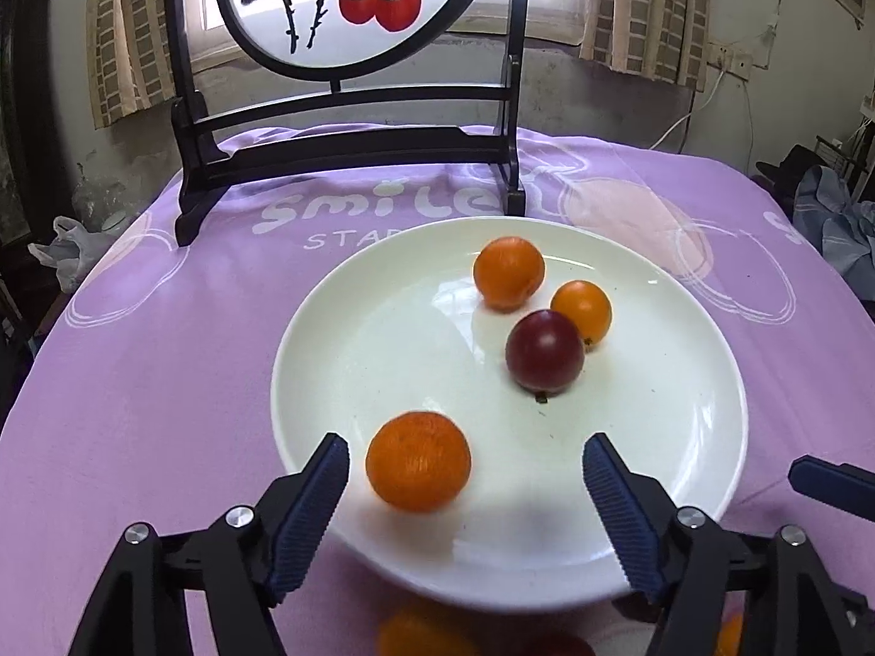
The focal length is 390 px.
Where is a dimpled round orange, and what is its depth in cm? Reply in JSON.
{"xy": [418, 461], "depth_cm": 14.3}
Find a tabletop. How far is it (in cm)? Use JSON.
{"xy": [156, 367], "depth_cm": 20.4}
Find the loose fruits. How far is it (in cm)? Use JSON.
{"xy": [430, 651], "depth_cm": 10.3}
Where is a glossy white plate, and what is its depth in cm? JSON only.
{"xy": [345, 330], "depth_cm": 22.4}
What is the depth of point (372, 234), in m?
0.299
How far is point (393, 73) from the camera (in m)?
0.780
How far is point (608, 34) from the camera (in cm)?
61.3
